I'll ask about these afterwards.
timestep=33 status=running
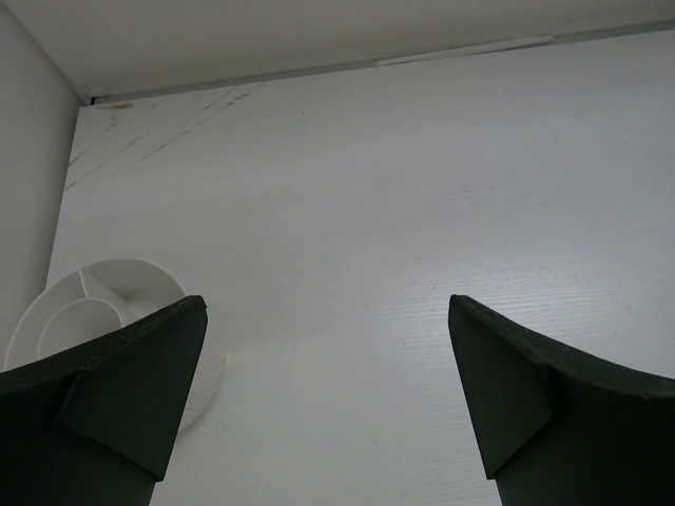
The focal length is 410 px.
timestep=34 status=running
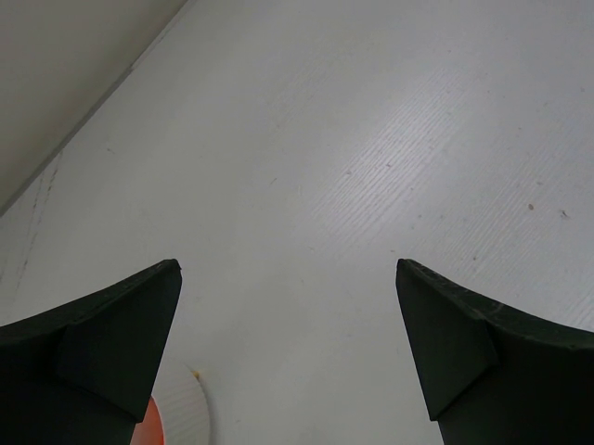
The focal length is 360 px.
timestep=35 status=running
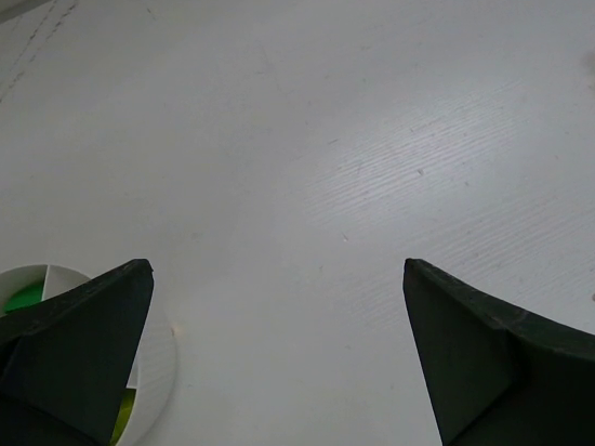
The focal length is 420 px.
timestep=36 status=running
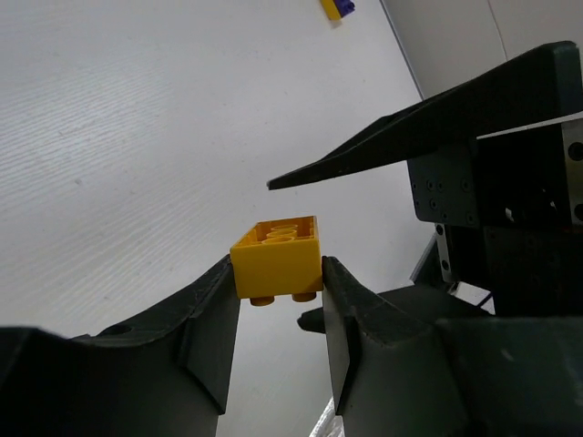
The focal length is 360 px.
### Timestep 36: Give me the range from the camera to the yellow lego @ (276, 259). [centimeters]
12.4 cm

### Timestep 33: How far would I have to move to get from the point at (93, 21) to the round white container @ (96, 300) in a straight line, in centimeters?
35.7 cm

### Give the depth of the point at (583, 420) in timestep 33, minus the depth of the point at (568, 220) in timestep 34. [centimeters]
-25.4 cm

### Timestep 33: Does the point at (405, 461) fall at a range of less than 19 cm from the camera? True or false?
false

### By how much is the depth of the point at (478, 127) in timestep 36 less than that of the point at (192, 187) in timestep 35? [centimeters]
26.4 cm

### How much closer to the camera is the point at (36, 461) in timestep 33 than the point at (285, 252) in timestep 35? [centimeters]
29.8 cm

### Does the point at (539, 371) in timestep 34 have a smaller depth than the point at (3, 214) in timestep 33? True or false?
true

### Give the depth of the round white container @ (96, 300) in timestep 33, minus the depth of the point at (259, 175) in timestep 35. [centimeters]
-8.4 cm

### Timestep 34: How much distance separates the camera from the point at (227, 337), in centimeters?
36.8 cm

